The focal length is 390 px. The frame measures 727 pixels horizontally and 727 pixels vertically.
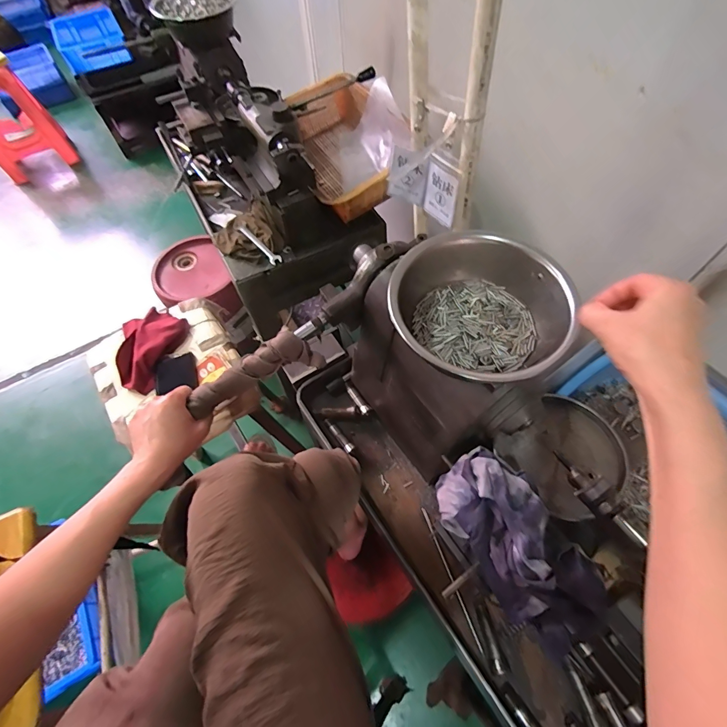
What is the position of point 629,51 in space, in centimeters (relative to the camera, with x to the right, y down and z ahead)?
(38.9, -45.7, 56.7)

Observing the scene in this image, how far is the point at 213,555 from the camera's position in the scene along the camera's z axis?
35.6cm

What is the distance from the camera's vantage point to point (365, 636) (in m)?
1.13

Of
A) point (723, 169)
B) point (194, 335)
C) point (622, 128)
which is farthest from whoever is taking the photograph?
point (194, 335)

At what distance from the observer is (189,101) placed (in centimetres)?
85.6

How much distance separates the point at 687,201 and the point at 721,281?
0.13m

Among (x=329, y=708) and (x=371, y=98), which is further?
(x=371, y=98)

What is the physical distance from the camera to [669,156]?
587 mm

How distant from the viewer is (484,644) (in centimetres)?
51.6

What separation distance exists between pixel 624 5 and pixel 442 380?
597 millimetres

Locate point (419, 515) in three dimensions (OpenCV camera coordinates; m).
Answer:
(0.088, 0.241, 0.611)

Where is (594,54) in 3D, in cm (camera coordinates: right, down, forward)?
(35.3, -47.2, 59.1)

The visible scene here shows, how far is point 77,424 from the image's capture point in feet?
4.57

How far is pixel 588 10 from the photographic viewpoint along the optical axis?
56.3cm

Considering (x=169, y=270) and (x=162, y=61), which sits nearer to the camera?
(x=169, y=270)

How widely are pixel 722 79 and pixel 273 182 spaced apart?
2.334 ft

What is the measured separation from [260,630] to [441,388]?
29.4 cm

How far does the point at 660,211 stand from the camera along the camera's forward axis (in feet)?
2.04

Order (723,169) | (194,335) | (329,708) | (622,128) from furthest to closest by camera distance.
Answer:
(194,335)
(622,128)
(723,169)
(329,708)

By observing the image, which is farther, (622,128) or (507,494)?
(622,128)

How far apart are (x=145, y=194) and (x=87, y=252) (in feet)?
1.84

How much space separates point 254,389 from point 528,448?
0.50 metres

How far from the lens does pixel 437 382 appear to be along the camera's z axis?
44.8 cm
